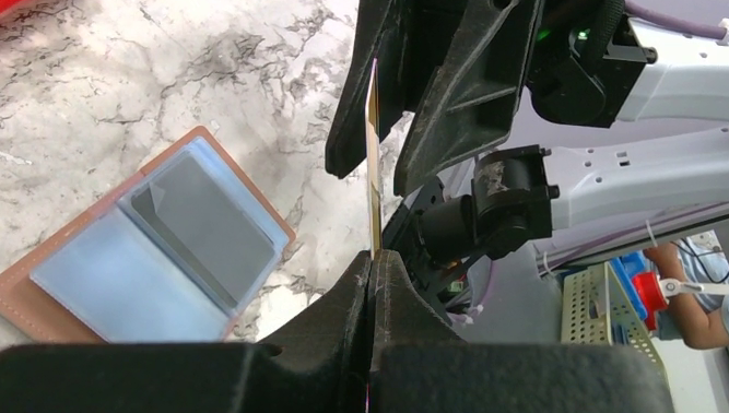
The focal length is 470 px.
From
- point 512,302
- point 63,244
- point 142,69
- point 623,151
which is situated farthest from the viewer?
point 512,302

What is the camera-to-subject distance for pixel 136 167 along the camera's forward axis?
0.938ft

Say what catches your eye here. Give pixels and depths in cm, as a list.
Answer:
- dark grey credit card (202,223): 29.3 cm
- card holder (94,283): 23.2 cm

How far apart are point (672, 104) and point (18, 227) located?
385 millimetres

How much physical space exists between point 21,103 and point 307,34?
284mm

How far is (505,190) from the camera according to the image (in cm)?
41.6

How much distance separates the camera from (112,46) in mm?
300

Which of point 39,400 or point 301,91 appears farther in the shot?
point 301,91

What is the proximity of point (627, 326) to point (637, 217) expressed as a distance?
0.266 m

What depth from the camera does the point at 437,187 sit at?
22.63 inches

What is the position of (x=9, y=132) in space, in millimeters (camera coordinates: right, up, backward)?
(-172, 36, -241)

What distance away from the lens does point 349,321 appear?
8.8 centimetres

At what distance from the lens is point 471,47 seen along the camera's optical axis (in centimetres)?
16.9

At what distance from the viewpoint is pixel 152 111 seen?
30.7 centimetres

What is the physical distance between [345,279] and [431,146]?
0.074 metres

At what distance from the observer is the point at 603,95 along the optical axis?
287 millimetres

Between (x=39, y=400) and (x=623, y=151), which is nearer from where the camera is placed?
(x=39, y=400)

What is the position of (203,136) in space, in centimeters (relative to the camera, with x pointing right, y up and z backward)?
(-10.6, 4.7, -32.1)
